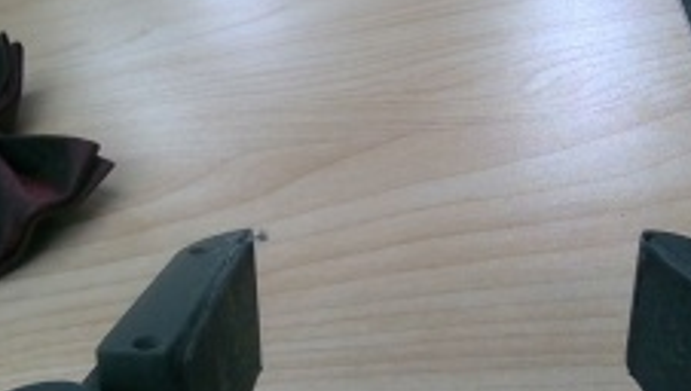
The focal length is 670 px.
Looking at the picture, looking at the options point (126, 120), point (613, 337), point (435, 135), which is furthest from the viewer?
point (126, 120)

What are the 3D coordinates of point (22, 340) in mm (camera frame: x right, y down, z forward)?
(-87, 40, 183)

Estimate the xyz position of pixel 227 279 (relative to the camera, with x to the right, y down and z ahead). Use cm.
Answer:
(-1.5, 1.1, 8.9)

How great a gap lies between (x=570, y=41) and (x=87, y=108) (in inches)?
7.17

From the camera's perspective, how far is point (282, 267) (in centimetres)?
17.7

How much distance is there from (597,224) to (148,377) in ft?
0.400

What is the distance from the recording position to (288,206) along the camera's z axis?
194 millimetres

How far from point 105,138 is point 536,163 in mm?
155

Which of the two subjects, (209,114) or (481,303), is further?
(209,114)

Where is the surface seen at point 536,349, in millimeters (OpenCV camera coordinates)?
(41, 33, 139)

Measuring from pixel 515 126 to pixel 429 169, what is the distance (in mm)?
29

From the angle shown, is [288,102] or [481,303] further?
[288,102]

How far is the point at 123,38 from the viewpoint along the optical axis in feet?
1.007

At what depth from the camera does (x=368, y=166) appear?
0.198 m

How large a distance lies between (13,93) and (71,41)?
0.213 ft

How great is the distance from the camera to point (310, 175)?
0.662 ft

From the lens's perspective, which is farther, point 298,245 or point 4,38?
point 4,38

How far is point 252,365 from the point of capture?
10.2 cm

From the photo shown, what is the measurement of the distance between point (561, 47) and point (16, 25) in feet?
0.897

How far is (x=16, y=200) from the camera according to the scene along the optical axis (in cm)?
20.6

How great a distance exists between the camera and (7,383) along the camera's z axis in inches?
6.85

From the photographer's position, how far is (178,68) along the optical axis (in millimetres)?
273

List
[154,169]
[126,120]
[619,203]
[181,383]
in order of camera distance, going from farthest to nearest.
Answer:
[126,120], [154,169], [619,203], [181,383]
